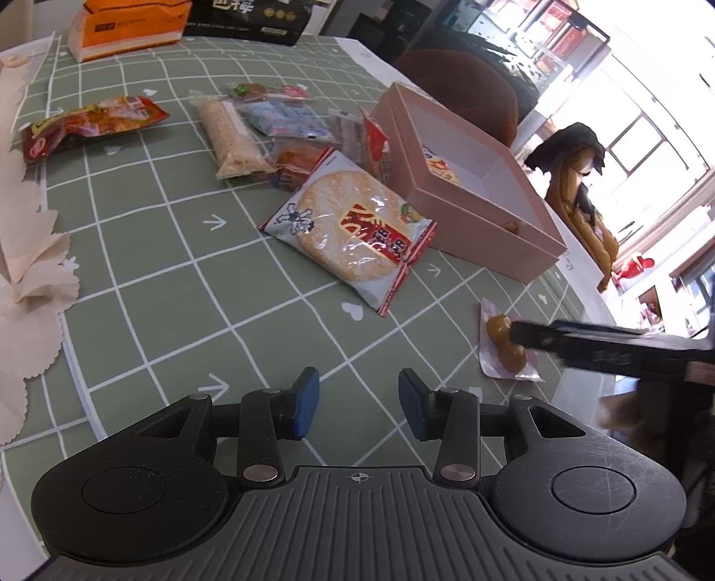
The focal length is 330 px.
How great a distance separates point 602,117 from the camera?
305.0 cm

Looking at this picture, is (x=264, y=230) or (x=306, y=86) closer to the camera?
(x=264, y=230)

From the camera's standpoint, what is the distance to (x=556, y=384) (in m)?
0.286

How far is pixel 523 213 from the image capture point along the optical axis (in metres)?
0.377

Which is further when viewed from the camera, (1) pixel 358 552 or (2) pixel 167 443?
(2) pixel 167 443

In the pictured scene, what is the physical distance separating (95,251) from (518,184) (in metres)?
0.453

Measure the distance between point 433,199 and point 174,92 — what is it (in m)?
0.276

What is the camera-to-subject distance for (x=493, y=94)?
911 mm

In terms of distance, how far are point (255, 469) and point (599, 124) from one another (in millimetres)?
4971

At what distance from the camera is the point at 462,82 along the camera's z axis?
0.941 m

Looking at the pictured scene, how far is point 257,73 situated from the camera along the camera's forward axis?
34.1 centimetres

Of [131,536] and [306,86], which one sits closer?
[131,536]

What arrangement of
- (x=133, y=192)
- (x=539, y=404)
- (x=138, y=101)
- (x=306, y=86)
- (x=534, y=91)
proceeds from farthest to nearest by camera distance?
(x=534, y=91), (x=306, y=86), (x=138, y=101), (x=133, y=192), (x=539, y=404)

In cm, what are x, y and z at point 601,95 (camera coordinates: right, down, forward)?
(319.3, -261.7, 290.3)

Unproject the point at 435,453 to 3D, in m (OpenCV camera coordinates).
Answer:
(0.047, 0.097, 0.186)

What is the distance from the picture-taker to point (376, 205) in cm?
22.9

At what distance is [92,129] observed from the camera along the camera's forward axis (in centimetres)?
16.5

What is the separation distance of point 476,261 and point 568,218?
1806 millimetres

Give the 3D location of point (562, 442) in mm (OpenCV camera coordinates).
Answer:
(49, 35, 63)

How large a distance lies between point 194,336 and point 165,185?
116mm

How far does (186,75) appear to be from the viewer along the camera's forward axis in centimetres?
27.7

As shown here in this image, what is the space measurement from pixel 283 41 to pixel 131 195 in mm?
457

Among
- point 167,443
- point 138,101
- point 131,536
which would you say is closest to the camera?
point 131,536
